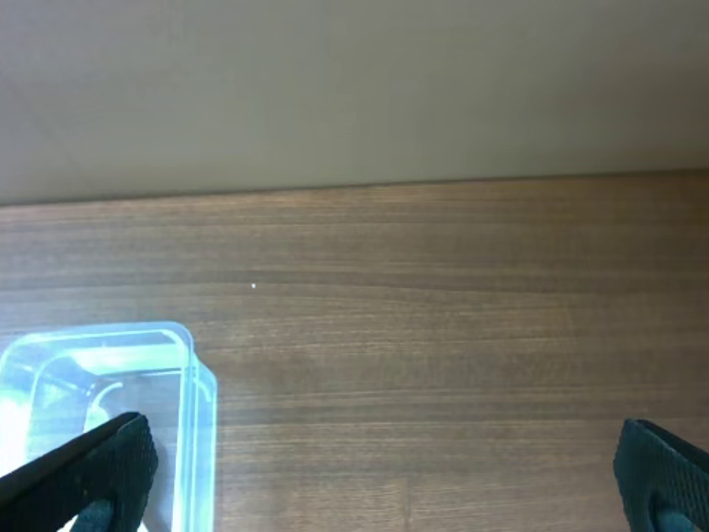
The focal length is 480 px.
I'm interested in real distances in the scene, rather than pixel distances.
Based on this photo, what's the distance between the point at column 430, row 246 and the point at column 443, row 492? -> 8.9 inches
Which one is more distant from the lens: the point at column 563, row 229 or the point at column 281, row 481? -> the point at column 563, row 229
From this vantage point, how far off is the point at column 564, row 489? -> 15.1 inches
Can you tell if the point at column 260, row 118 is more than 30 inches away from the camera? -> no
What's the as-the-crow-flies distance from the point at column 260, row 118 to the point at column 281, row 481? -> 11.9 inches
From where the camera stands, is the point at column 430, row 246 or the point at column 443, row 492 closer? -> the point at column 443, row 492
